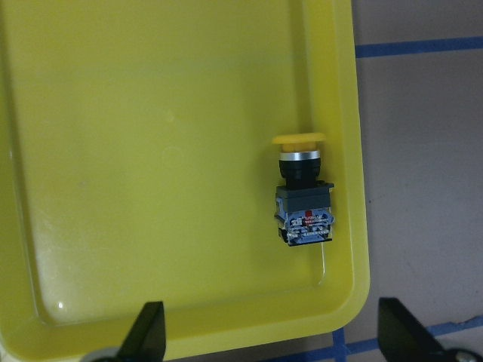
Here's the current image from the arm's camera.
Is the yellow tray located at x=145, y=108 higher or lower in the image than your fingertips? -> higher
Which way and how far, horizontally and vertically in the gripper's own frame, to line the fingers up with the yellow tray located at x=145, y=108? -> left by 8.2 cm, up by 9.8 cm
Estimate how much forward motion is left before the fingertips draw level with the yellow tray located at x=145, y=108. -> 10.1 cm
